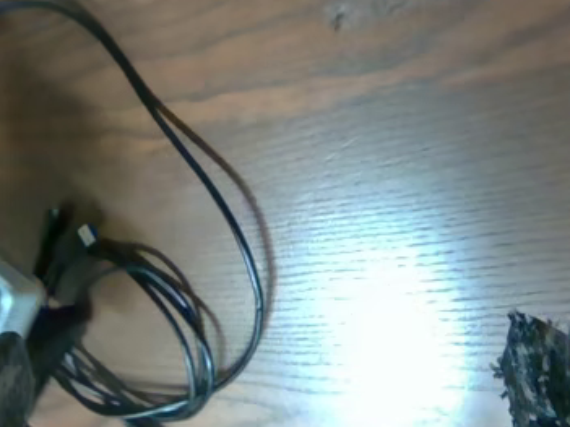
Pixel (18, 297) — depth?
25.3cm.
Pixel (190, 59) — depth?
27.7cm.
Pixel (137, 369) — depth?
37.3cm.
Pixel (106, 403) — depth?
39.6cm.
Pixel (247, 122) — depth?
28.0cm.
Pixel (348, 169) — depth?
27.1cm.
